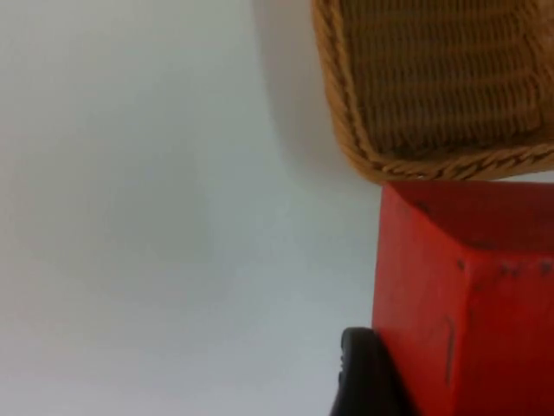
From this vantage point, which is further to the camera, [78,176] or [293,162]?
[293,162]

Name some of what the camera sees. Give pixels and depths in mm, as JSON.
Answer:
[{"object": "red cube", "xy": [463, 294], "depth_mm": 74}]

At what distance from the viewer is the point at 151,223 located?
0.315 metres

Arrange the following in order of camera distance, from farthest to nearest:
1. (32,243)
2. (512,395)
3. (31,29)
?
(31,29) → (32,243) → (512,395)

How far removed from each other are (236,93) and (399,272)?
0.257m

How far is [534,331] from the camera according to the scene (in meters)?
0.074

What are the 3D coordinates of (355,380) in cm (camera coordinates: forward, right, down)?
(9.3, 1.3, 2.8)

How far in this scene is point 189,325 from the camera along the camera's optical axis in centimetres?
30.6

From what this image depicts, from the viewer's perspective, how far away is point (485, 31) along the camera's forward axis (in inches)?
14.43

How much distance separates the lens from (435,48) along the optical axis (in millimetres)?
358

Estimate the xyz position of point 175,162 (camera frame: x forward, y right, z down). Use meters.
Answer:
(0.325, -0.065, -0.034)

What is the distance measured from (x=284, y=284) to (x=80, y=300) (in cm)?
11.7

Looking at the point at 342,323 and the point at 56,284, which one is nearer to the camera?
the point at 56,284

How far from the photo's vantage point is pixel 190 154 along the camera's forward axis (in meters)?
0.328

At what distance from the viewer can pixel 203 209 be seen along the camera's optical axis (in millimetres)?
322

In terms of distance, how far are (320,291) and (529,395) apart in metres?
0.248

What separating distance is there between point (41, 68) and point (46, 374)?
0.180 m

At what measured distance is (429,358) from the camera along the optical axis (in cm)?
8.5
